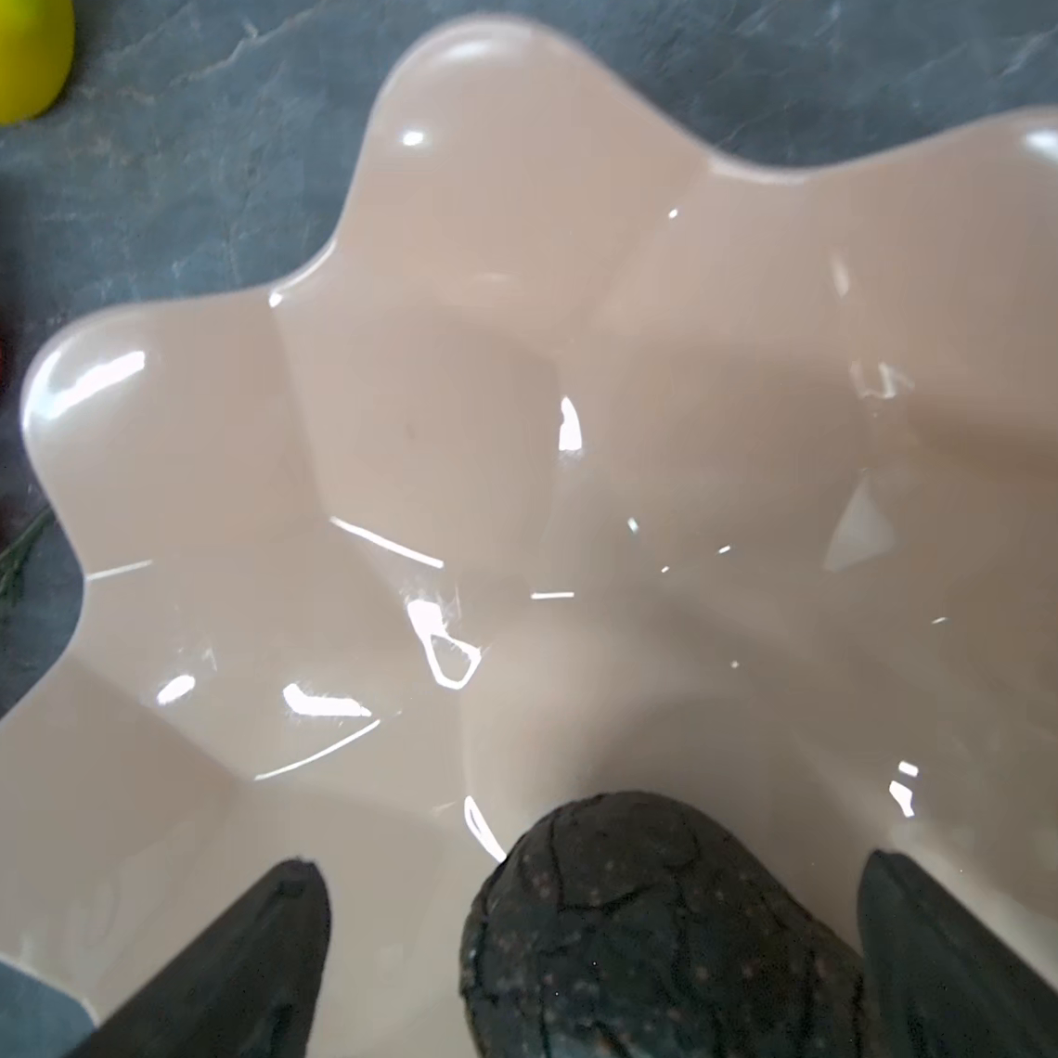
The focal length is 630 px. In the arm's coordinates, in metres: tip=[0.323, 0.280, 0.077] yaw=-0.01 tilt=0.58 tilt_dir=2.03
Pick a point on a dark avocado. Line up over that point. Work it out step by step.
Dark avocado: at (651, 970)
Spot straight below the gripper: (629, 802)
Error right in the image ≈ 0.007 m
Error up in the image ≈ -0.018 m
Image right, in the arm's axes = (cos(yaw), sin(yaw)) = (cos(-0.01), sin(-0.01)) = (1.000, -0.010)
Image up, in the arm's axes = (-sin(yaw), cos(yaw)) = (0.010, 1.000)
Move = error right × image right + error up × image up = 0.007 × (1.000, -0.010) + (-0.018) × (0.010, 1.000) = (0.007, -0.018) m
New position = tip + move = (0.323, 0.280) + (0.007, -0.018) = (0.330, 0.262) m
Length of the move = √(0.007² + (-0.018)²) = 0.019 m
Lined up to begin with (within 0.02 m)? 0.019 < 0.02, so yes
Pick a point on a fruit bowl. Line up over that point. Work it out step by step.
Fruit bowl: at (694, 475)
Spot straight below the gripper: (629, 802)
Error right in the image ≈ 0.011 m
Error up in the image ≈ 0.064 m
Image right, in the arm's axes = (cos(yaw), sin(yaw)) = (cos(-0.01), sin(-0.01)) = (1.000, -0.010)
Image up, in the arm's axes = (-sin(yaw), cos(yaw)) = (0.010, 1.000)
Move = error right × image right + error up × image up = 0.011 × (1.000, -0.010) + 0.064 × (0.010, 1.000) = (0.012, 0.064) m
New position = tip + move = (0.323, 0.280) + (0.012, 0.064) = (0.335, 0.344) m
Length of the move = √(0.012² + 0.064²) = 0.065 m
Lined up to begin with (within 0.02 m)? 0.065 ≥ 0.02, so no
